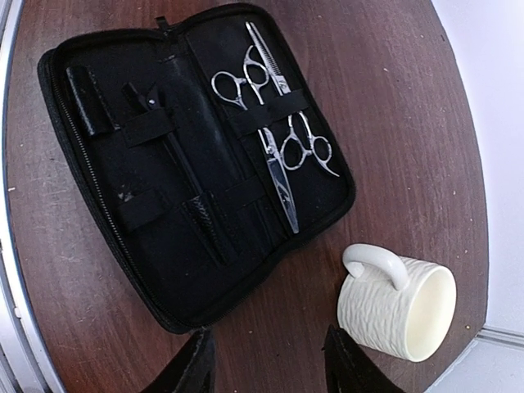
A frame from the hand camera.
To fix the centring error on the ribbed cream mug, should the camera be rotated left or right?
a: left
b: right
b
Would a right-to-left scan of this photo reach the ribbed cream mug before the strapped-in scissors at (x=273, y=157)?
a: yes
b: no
a
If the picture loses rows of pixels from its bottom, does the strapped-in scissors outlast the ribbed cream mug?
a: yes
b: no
a
